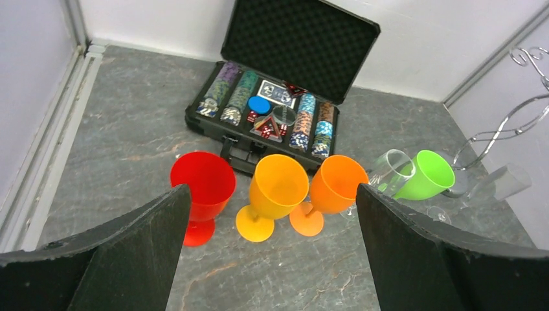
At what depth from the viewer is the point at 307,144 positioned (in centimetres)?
60.6

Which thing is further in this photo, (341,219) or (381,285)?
(341,219)

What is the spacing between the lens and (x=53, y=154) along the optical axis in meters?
0.497

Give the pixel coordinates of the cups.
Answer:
[272,191]

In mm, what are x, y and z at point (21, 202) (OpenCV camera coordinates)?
(-415, 74, 445)

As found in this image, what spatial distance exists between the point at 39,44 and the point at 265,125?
1.496 ft

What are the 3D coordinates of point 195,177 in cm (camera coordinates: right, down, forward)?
(-12.1, 3.0, 40.5)

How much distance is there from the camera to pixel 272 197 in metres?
0.455

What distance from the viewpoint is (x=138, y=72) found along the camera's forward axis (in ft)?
2.149

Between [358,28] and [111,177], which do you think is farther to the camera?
[358,28]

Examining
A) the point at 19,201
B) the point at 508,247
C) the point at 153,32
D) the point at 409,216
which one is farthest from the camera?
the point at 153,32

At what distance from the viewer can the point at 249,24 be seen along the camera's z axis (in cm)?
65.3

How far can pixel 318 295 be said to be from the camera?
48.8 cm

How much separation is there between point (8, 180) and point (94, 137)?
0.463 feet

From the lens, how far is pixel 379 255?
0.383ft

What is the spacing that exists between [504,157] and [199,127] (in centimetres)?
92.0

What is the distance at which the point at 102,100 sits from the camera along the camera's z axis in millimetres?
580

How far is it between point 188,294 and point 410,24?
0.857m
